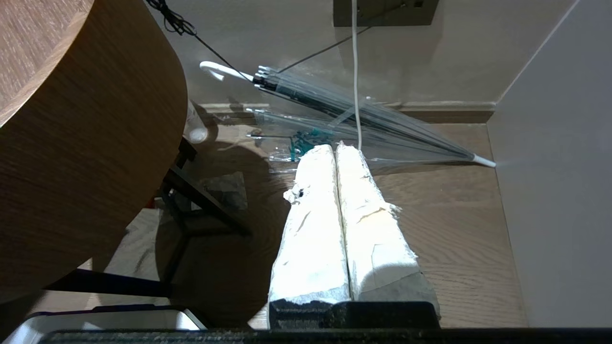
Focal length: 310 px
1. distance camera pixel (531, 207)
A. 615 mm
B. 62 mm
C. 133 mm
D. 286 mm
A
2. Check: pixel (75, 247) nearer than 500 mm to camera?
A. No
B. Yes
B
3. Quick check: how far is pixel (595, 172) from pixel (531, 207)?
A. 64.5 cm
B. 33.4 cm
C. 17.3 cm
C
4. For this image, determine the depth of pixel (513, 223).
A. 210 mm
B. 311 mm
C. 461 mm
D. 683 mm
D
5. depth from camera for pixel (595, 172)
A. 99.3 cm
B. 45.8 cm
B
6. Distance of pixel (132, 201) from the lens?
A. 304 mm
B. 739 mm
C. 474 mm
A
